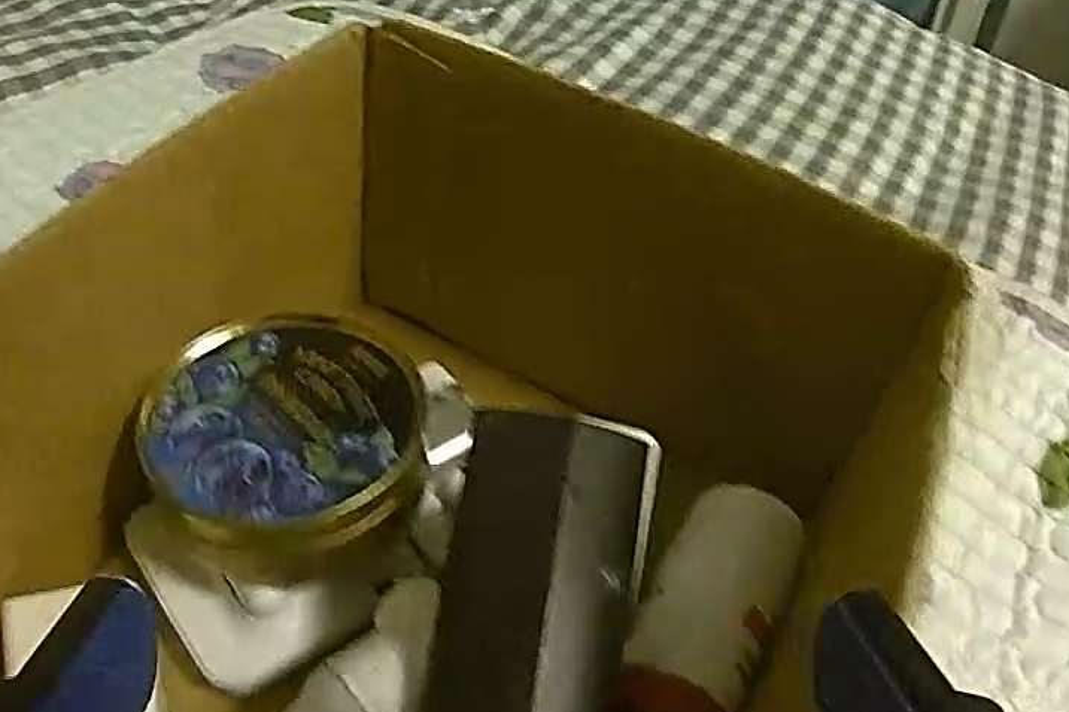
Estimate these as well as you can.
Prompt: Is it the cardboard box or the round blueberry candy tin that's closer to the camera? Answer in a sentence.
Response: Out of the cardboard box and the round blueberry candy tin, closest to the camera is the round blueberry candy tin.

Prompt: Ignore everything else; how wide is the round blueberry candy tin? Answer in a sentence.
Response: The real width of the round blueberry candy tin is roughly 0.073 meters.

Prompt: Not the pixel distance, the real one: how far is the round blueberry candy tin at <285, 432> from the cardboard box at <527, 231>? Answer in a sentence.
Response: Taking depth into account, the round blueberry candy tin at <285, 432> and the cardboard box at <527, 231> are 0.098 meters apart.

